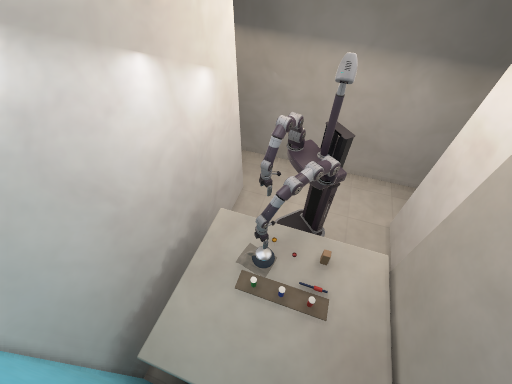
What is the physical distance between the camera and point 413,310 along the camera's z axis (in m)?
1.200

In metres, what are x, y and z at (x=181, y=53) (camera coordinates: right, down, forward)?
(-0.400, -0.743, 1.266)

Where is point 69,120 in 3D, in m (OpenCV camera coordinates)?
(-0.635, -0.244, 0.804)

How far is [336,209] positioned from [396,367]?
1765 mm

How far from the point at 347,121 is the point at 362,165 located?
0.674 metres

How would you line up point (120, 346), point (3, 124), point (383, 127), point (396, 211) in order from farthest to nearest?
point (396, 211) > point (383, 127) > point (120, 346) > point (3, 124)

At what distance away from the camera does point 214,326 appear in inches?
53.54

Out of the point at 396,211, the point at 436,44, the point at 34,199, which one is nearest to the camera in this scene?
the point at 34,199

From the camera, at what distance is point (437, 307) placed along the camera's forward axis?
1.023 metres

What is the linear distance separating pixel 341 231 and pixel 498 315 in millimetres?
1901

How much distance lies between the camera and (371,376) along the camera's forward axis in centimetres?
121.0

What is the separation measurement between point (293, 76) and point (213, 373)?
2.642 m

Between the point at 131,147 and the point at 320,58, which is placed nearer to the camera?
the point at 131,147

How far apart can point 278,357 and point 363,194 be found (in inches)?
89.91

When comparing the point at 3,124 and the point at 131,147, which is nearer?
the point at 3,124

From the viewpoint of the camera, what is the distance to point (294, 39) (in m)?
2.305

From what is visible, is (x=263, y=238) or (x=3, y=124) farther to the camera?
(x=263, y=238)

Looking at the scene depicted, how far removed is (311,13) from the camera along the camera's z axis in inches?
83.30

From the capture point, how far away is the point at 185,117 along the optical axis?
56.99 inches

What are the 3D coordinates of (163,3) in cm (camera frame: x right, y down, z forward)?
(-41.8, -85.1, 106.5)

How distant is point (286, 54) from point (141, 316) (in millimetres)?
2617

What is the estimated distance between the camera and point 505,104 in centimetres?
136.7

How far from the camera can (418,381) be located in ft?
3.352
